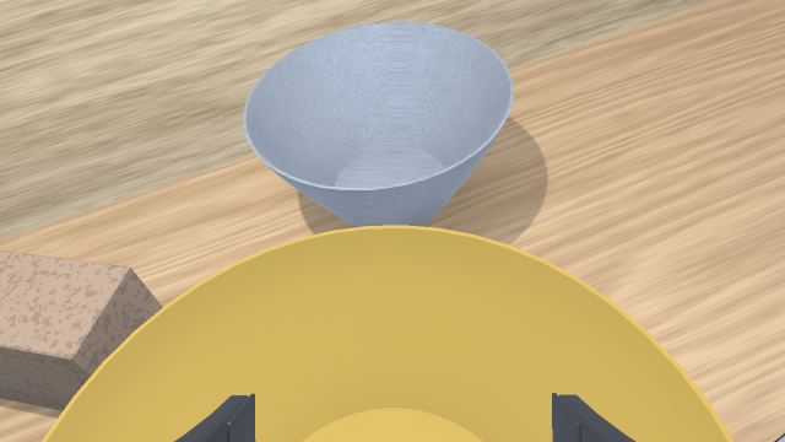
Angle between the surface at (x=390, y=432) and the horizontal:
0 degrees
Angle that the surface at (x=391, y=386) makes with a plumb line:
43 degrees
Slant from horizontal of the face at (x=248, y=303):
59 degrees
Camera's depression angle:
49 degrees
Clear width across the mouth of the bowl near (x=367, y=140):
5.6 in
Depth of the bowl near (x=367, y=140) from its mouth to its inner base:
2.8 in
